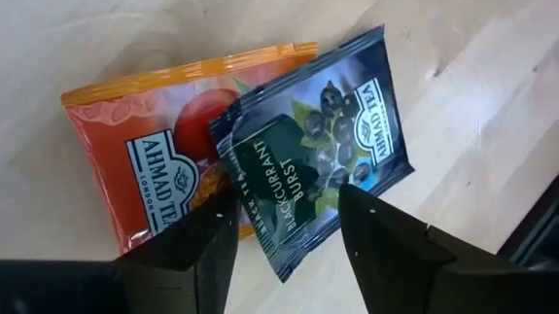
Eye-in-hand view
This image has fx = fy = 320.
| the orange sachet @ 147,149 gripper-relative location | 37 millimeters left; 25 millimeters up; 19 millimeters back |
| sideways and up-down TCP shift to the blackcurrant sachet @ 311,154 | 10 millimeters right; 17 millimeters up |
